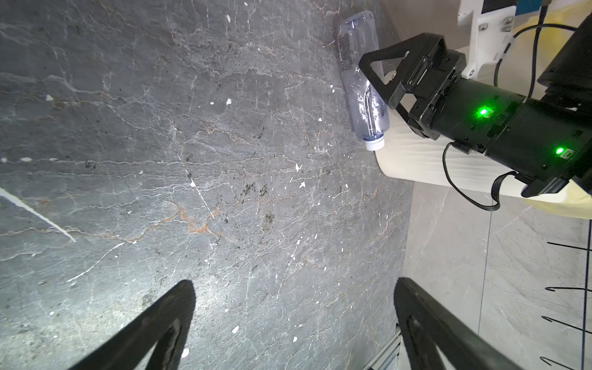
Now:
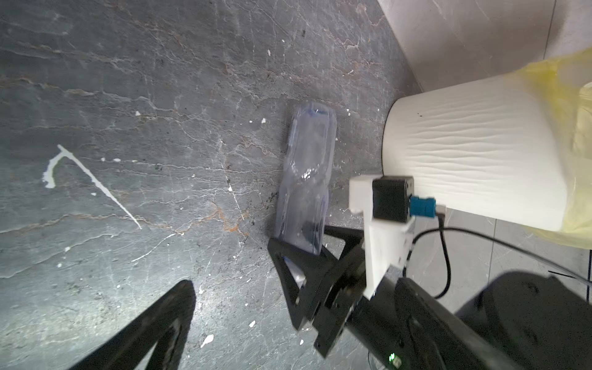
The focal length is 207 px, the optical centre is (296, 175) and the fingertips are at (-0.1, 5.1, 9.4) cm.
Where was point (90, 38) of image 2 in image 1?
out of view
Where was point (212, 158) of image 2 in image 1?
[165, 149]
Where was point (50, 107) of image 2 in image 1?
out of view
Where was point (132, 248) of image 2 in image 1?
[65, 266]
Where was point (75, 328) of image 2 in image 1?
out of view
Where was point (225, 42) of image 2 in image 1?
[167, 5]
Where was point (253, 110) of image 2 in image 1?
[214, 90]
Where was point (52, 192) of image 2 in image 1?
out of view
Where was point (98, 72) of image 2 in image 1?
out of view
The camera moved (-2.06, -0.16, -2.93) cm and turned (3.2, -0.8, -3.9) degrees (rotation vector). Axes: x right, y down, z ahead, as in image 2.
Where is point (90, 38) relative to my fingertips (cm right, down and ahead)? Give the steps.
Same point in image 1: out of view, so can't triangulate
Estimated depth ~ 13.3 cm
Right of the camera ~ -13.3 cm
Down from the camera ~ -8.2 cm
Offset = (right, down, depth) - fingertips = (-13.3, -8.2, 13.3) - (-0.1, 5.1, 9.4) = (-13.2, -13.3, 3.9) cm
Between the fingers? no
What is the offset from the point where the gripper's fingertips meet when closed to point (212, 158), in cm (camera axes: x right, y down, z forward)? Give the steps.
Same point in image 1: (165, 149)
Lens distortion: small
With the camera's turn undone = (165, 149) rotated by (-3.2, 0.8, 3.9) degrees = (171, 152)
Disparity in x = 171 - 212 = -41 px
Pixels from centre = 171 - 296 = -125 px
Depth = (focal length * move right - pixels from centre * move ahead) / disparity = (207 * (-2.06) - (-125) * (-2.93)) / (-41) = (-426.42 - 366.25) / (-41) = -792.67 / (-41) = 19.3 cm
Right of the camera = (x - centre x) * depth / focal length = (212 - 296) * 19.3 / 207 = -7.8 cm
Down from the camera = (y - centre y) * depth / focal length = (158 - 175) * 19.3 / 207 = -1.6 cm
Offset = (right, down, depth) - fingertips = (-7.8, -1.6, 19.3) - (-0.1, 5.1, 9.4) = (-7.7, -6.7, 9.9) cm
Between the fingers? no
